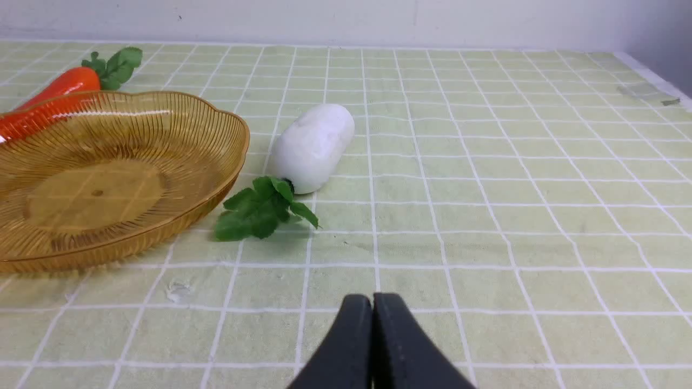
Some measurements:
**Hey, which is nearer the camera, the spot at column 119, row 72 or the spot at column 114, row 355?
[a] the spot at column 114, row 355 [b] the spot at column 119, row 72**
a

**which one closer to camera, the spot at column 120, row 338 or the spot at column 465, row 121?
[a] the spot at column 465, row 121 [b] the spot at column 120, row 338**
b

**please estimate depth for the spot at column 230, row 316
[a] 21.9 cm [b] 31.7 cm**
b

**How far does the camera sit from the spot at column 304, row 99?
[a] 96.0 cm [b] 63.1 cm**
b

